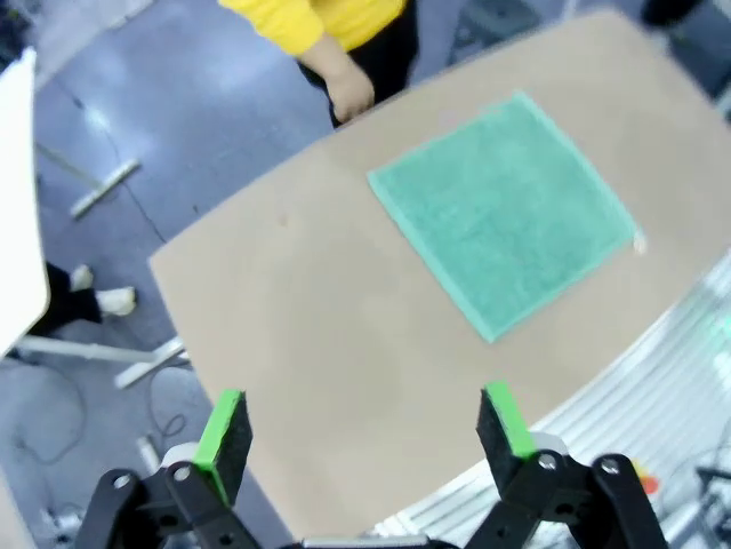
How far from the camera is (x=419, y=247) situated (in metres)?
0.644

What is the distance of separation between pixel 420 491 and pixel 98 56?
323.4 cm

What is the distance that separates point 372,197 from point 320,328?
23.1cm

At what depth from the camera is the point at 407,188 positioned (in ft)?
2.204

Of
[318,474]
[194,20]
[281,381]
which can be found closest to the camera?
[318,474]

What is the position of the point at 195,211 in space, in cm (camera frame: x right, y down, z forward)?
(-76.0, -31.9, 174.5)

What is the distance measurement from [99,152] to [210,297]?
1947 millimetres

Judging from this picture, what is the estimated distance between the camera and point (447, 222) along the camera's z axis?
25.52 inches

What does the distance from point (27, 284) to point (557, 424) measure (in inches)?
47.05

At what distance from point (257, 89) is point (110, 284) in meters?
1.196

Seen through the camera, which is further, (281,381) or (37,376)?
(37,376)

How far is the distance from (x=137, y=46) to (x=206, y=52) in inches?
26.37

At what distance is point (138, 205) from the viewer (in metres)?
1.810

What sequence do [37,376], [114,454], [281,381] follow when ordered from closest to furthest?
[281,381] → [114,454] → [37,376]

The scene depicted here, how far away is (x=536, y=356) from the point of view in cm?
57.8

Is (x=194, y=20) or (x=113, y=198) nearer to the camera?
(x=113, y=198)

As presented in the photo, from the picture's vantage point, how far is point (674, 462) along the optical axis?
0.610 metres

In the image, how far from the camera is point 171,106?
1938 mm

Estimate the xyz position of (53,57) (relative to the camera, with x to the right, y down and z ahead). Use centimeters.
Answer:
(-243.6, -175.1, 221.7)

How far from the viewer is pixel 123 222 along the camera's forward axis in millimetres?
1803

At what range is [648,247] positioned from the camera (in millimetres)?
590

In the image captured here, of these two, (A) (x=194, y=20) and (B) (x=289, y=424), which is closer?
(B) (x=289, y=424)

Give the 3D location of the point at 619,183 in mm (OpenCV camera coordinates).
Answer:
(452, -174, 624)
